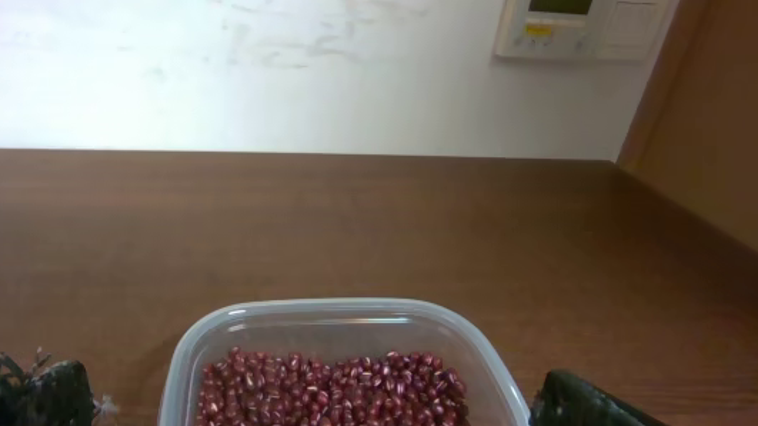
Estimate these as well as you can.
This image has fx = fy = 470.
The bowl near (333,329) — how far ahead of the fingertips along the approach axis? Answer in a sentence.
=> Along the tool axis, the bowl near (333,329) sits beyond the tool tip by 5 inches.
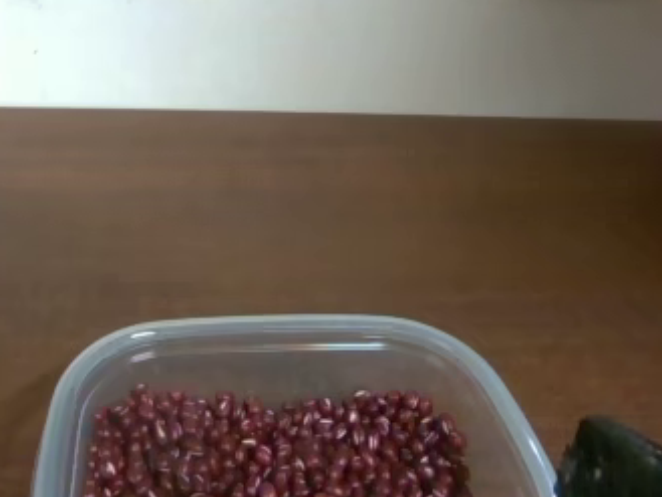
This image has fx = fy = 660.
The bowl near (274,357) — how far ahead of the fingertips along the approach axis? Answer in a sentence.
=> Along the tool axis, the bowl near (274,357) sits beyond the tool tip by 5 inches.
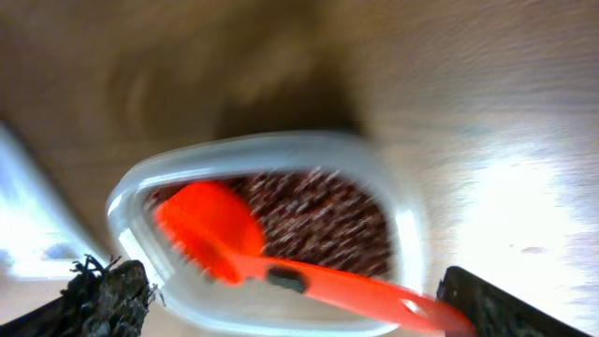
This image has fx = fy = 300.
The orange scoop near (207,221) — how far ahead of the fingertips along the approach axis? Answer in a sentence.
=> Along the tool axis, the orange scoop near (207,221) sits beyond the tool tip by 2 inches.
